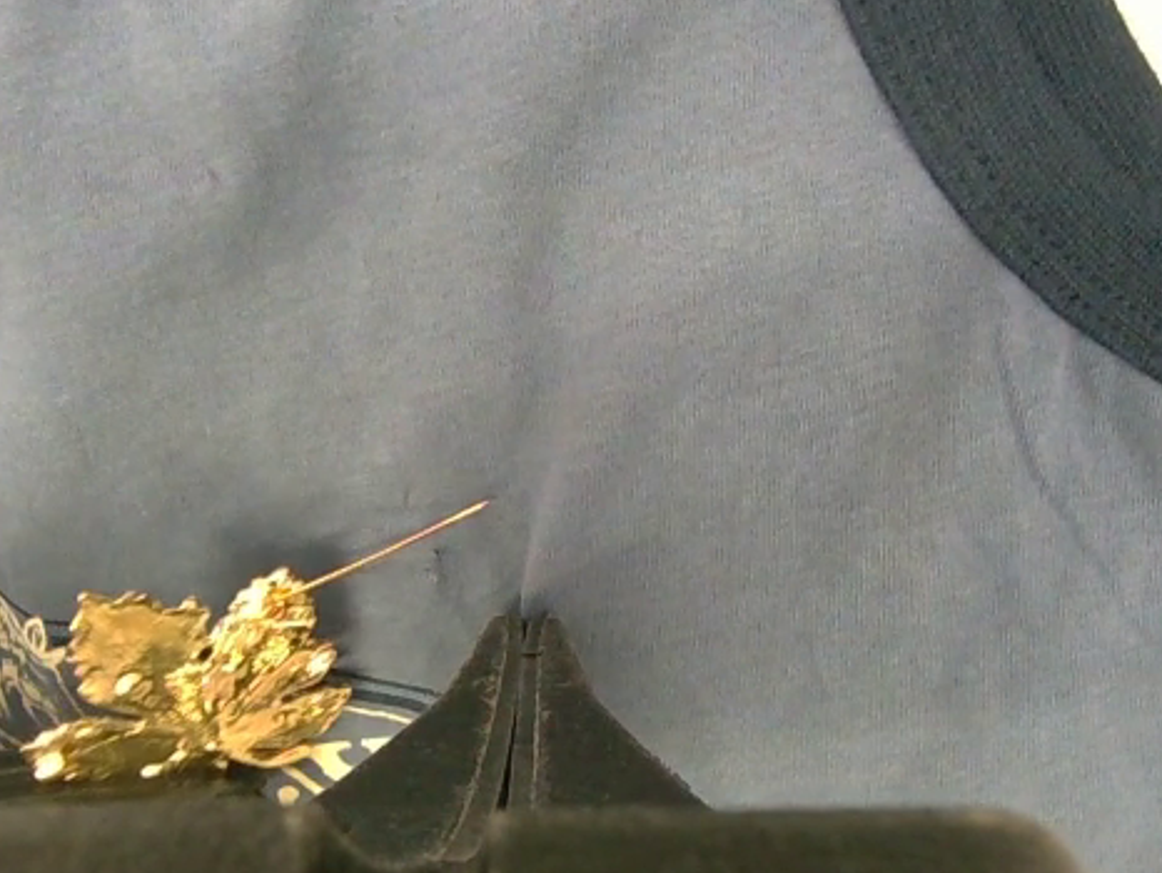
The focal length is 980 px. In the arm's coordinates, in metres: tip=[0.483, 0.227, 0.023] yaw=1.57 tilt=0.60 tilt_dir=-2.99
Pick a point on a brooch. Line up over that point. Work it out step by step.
Brooch: at (188, 687)
Where the gripper would land: (529, 640)
Error right in the picture ≈ -0.046 m
Error up in the picture ≈ -0.001 m
Picture right, in the arm's axes = (cos(yaw), sin(yaw)) = (cos(1.57), sin(1.57)) = (0.001, 1.000)
Picture up, in the arm's axes = (-sin(yaw), cos(yaw)) = (-1.000, 0.001)
Move = error right · picture right + error up · picture up = -0.046 · (0.001, 1.000) + (-0.001) · (-1.000, 0.001) = (0.001, -0.046) m
Goal = tip + move = (0.483, 0.227) + (0.001, -0.046) = (0.484, 0.181) m
Length of the move = √(0.001² + (-0.046)²) = 0.046 m
Lined up before moving (within 0.02 m)? 0.046 ≥ 0.02, so no
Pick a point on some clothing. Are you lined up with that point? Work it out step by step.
Clothing: at (761, 285)
Where the gripper would land: (529, 640)
Error right in the picture ≈ 0.033 m
Error up in the picture ≈ 0.053 m
Picture right, in the arm's axes = (cos(yaw), sin(yaw)) = (cos(1.57), sin(1.57)) = (0.001, 1.000)
Picture up, in the arm's axes = (-sin(yaw), cos(yaw)) = (-1.000, 0.001)
Move = error right · picture right + error up · picture up = 0.033 · (0.001, 1.000) + 0.053 · (-1.000, 0.001) = (-0.053, 0.033) m
Goal = tip + move = (0.483, 0.227) + (-0.053, 0.033) = (0.430, 0.260) m
Length of the move = √((-0.053)² + 0.033²) = 0.062 m
Lined up (within 0.02 m)? 0.062 ≥ 0.02, so no
